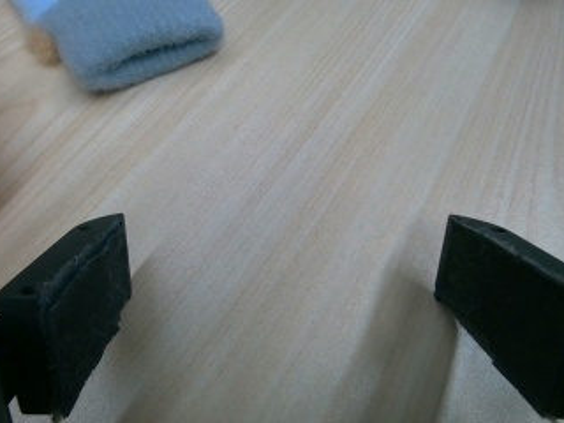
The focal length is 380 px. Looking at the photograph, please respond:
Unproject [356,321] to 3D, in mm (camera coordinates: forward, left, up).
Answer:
(101, -19, -29)

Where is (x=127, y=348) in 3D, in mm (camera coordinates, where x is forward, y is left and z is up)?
(93, 39, -34)

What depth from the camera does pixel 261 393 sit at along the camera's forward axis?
0.299 ft

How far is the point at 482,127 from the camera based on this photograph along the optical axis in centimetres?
13.5

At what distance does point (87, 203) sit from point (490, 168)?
0.415 ft

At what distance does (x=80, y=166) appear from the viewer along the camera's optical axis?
11.6 centimetres

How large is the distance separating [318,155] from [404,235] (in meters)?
0.04

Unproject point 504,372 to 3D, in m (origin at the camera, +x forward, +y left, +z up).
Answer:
(0.076, -0.042, -0.031)

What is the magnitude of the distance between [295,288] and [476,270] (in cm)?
4.4

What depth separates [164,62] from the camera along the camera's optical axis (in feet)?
0.43

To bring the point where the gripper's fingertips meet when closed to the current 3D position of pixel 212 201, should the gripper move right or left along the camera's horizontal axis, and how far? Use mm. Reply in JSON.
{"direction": "left", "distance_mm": 21}

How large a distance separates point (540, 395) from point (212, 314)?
0.07 m

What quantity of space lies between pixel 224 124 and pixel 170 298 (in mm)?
61

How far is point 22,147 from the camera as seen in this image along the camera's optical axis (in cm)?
11.8

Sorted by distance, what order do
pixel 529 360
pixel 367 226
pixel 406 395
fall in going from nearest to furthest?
pixel 529 360
pixel 406 395
pixel 367 226

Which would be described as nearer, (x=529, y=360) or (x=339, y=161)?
(x=529, y=360)

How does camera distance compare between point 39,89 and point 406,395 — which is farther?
point 39,89

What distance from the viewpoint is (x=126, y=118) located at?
12.6 centimetres

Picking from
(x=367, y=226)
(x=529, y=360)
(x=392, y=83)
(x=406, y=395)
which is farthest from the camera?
(x=392, y=83)

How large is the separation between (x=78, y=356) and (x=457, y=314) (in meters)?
0.09

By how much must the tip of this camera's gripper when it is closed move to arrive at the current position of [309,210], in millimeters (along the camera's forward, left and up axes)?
(1, -8, 8)

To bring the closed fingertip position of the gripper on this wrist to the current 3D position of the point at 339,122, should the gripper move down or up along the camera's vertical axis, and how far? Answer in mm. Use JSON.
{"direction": "up", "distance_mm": 38}

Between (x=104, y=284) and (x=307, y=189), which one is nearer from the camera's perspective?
(x=104, y=284)

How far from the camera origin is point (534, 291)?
0.07 meters

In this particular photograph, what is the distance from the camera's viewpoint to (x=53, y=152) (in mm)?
118

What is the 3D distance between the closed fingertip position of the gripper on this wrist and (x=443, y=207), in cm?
4.9

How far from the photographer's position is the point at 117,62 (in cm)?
12.3
